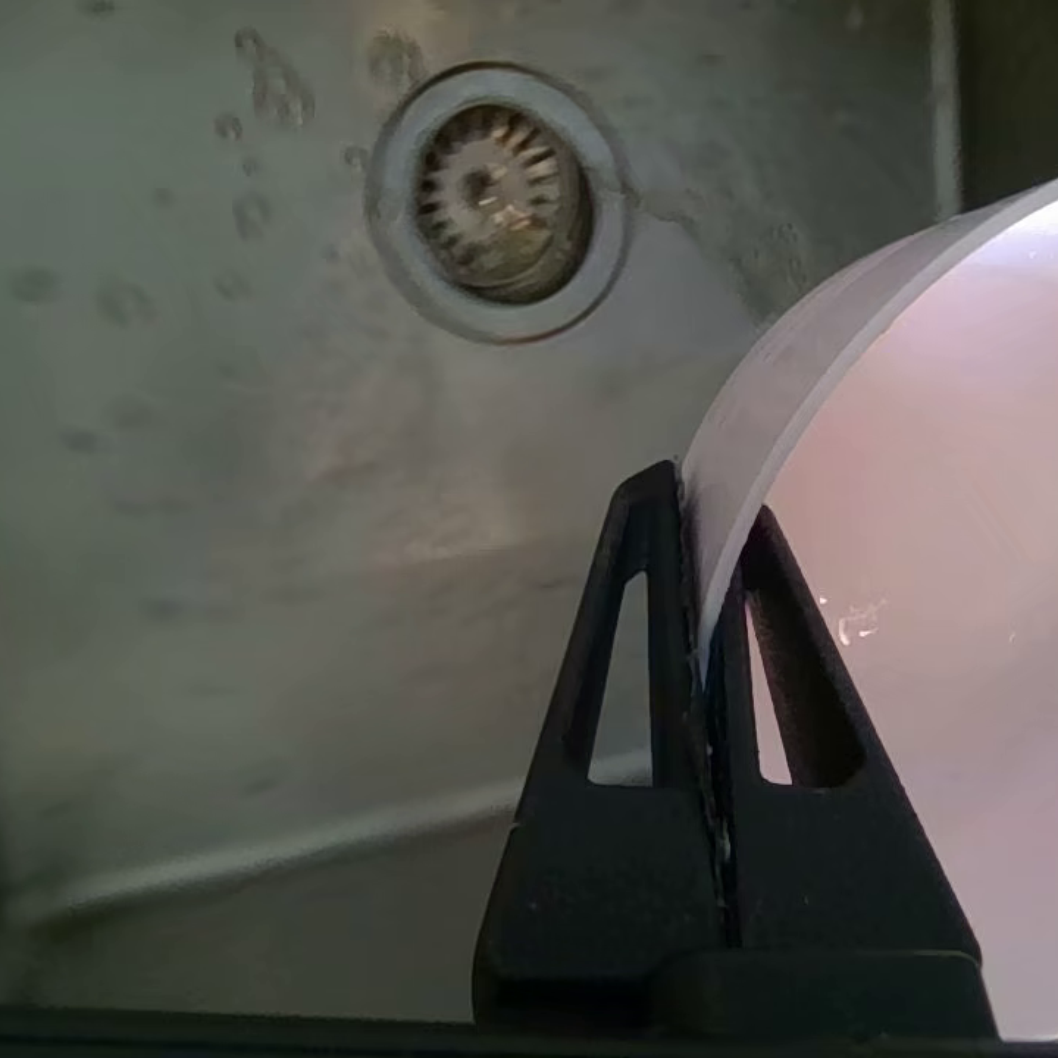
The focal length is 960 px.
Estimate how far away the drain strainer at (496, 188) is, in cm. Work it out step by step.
True size ≈ 10.9 cm
Edge pixels: (496, 66), (496, 340)
Apparent size = 340 - 66 = 274 px
Depth = focal length * true size / apparent size = 960 * 10.9 / 274 = 38.2 cm
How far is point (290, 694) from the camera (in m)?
0.391
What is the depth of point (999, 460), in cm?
17.7
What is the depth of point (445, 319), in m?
0.400
